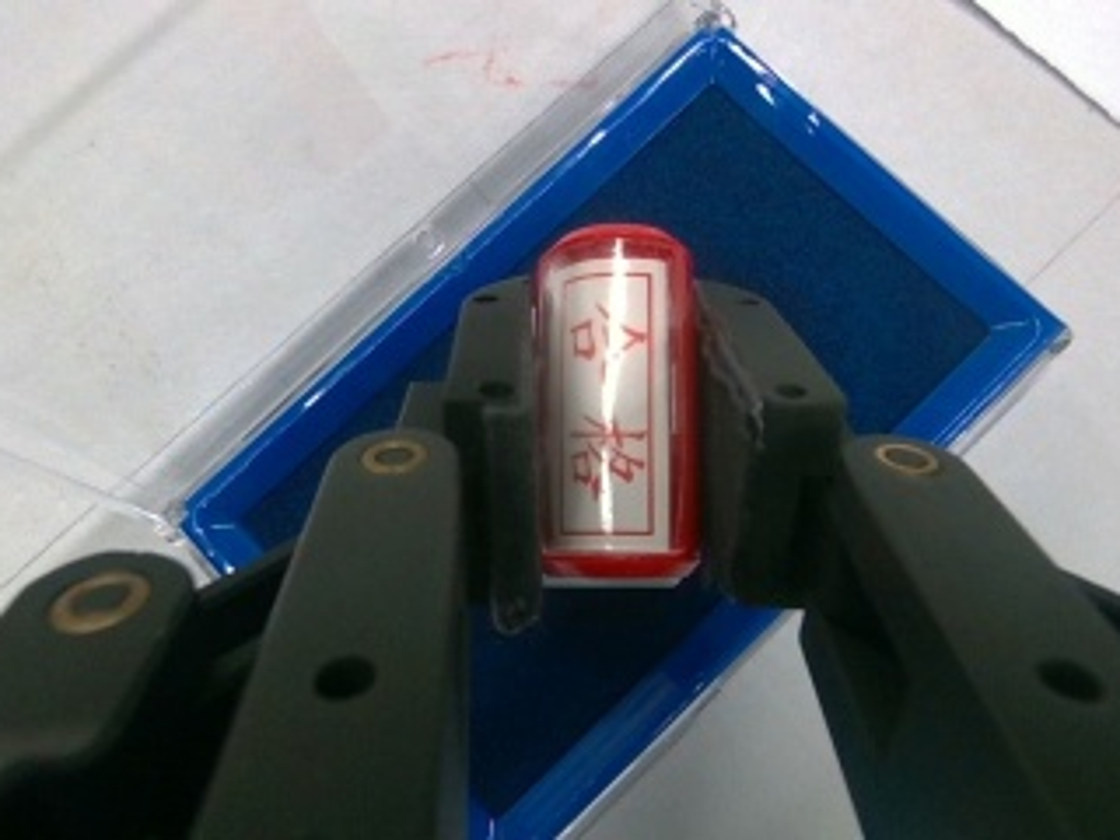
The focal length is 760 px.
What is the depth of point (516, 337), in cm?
9.9
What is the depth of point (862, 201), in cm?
13.3
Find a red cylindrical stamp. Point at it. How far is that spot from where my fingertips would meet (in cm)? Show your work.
Where the fingertips would meet: pixel (590, 387), depth ≈ 10.8 cm
Red cylindrical stamp: pixel (614, 288), depth ≈ 10.5 cm
Forward = object depth - fingertip depth = 10.5 - 10.8 = -0.3 cm
Right of the fingertips ≈ 0.3 cm
Down from the fingertips ≈ -1.3 cm
Total distance = sqrt(forward^2 + right^2 + down^2) = sqrt((-0.3)^2 + 0.3^2 + (-1.3)^2) = 1.4 cm
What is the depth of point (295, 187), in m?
0.156
